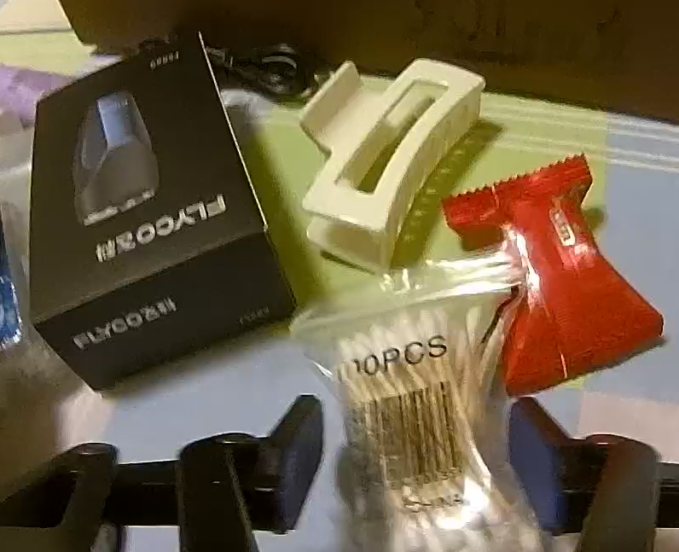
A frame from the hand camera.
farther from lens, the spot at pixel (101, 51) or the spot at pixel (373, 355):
the spot at pixel (101, 51)
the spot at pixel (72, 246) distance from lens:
18.4 cm
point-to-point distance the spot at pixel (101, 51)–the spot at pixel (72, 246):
18.7 cm
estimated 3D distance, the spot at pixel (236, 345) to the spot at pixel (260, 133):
9.7 cm
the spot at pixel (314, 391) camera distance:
18.8 cm
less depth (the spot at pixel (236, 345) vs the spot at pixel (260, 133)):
the spot at pixel (236, 345)
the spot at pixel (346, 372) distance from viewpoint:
14.9 cm
